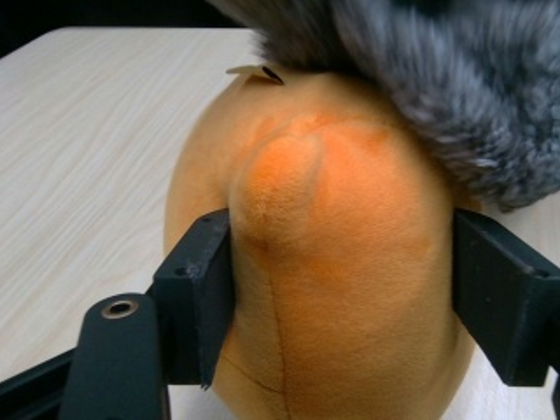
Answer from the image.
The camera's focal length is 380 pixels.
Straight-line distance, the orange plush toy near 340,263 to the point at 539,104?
about 6.1cm
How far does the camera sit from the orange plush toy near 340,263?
about 7.3cm
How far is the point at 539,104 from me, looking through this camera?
about 8.4cm
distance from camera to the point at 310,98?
about 8.2cm
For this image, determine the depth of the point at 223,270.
about 7.9cm
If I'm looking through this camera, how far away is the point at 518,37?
about 8.1cm
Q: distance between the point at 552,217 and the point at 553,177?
about 13.4cm
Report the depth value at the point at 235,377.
about 9.0cm
